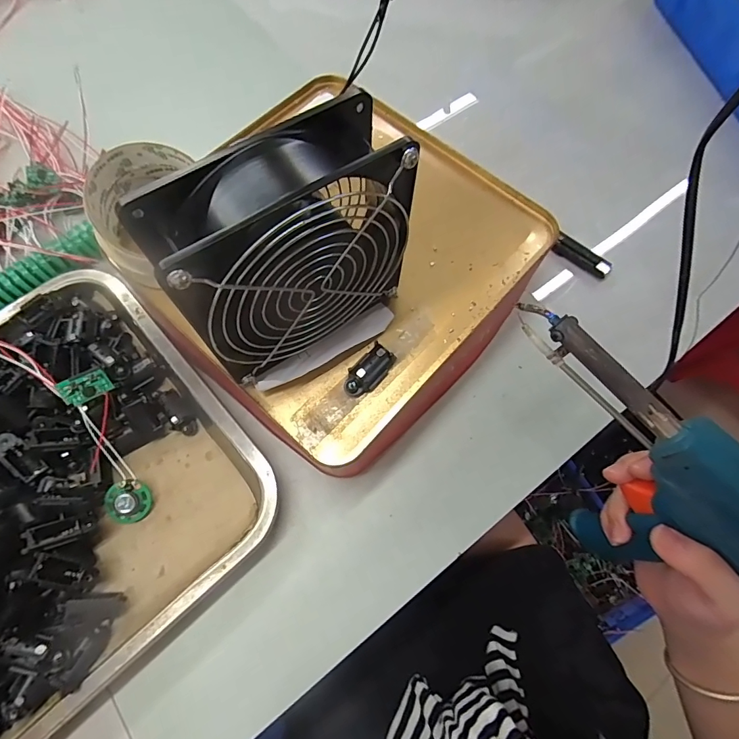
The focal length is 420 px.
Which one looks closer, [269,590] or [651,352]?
[269,590]

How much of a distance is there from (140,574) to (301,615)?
11.0cm

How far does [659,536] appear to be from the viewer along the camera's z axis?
9.21 inches

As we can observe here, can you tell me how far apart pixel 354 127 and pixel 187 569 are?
0.28 metres

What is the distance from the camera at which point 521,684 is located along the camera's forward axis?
0.37m

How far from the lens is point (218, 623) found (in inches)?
10.54

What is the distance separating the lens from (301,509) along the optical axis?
29.4cm

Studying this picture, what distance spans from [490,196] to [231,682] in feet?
1.20

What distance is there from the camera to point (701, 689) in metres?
0.28

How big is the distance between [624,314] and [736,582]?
0.20m

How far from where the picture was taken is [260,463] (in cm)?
28.5

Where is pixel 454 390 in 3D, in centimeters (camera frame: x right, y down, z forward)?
(6.5, 1.6, 32.2)

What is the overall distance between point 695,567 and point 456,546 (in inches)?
5.14

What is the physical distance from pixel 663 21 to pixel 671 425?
0.51 m

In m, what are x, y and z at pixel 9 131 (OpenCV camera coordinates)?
(-0.337, -0.223, 0.397)

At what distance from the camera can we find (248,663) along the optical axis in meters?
0.26

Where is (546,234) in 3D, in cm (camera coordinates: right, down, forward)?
(12.5, -9.5, 29.8)

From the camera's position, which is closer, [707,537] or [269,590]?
[707,537]

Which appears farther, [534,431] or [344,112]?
[534,431]

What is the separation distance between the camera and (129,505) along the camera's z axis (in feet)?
0.92

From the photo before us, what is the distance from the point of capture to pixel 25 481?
0.893 ft

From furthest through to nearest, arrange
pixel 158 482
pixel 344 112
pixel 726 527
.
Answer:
pixel 158 482 > pixel 726 527 > pixel 344 112

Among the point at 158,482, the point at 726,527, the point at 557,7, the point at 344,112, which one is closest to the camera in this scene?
the point at 344,112
